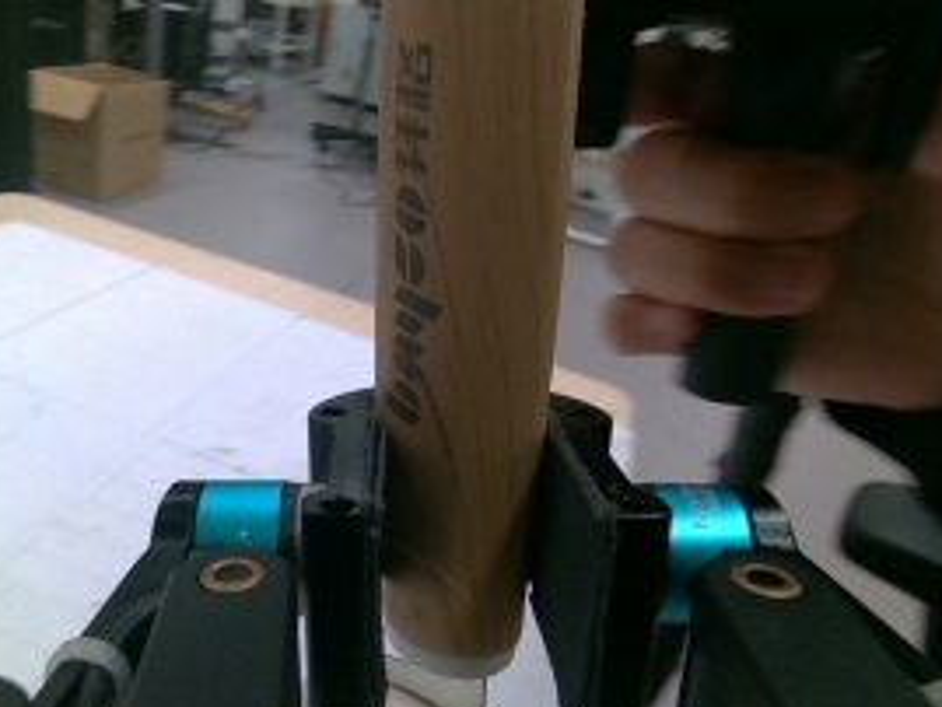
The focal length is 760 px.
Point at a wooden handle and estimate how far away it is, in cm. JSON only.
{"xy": [478, 54], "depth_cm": 7.6}
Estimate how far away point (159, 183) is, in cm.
277.5
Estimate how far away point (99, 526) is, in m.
0.330
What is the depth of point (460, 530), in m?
0.092
